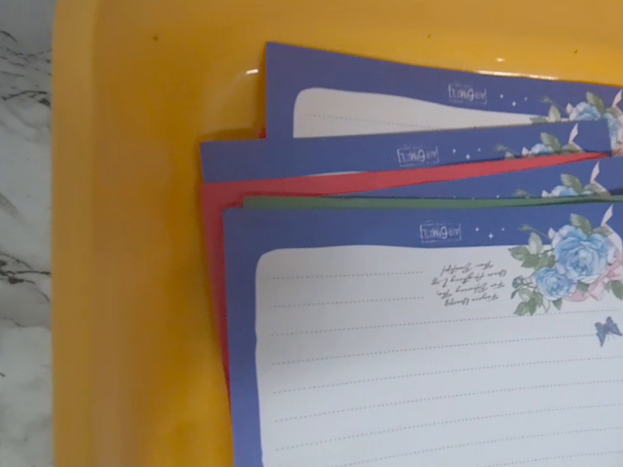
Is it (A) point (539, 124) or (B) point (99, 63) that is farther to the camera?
(A) point (539, 124)

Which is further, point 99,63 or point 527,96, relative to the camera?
point 527,96

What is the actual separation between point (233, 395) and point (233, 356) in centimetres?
1.3

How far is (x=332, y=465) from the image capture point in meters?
0.175

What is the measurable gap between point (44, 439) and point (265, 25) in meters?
0.153

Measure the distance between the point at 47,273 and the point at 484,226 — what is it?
0.517 feet

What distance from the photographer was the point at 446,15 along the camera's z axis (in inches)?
6.82

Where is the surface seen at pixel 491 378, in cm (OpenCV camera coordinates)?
(7.4, 5.6, 18.0)

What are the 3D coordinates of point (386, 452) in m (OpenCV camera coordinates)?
(0.029, 0.080, 0.177)

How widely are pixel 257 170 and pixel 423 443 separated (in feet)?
0.382

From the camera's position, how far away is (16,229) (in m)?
0.190

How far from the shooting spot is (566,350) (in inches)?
6.99

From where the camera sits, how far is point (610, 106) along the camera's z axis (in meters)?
0.187

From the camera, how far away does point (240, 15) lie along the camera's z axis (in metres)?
0.174

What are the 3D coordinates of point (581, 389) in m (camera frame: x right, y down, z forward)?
(0.114, 0.062, 0.177)

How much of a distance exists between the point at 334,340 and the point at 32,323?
10.2cm

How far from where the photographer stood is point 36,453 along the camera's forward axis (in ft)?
0.595

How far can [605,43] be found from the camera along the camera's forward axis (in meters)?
0.179

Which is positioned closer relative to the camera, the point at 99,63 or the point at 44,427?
the point at 99,63

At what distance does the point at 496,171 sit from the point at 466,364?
0.074m

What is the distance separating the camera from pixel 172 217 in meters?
0.176
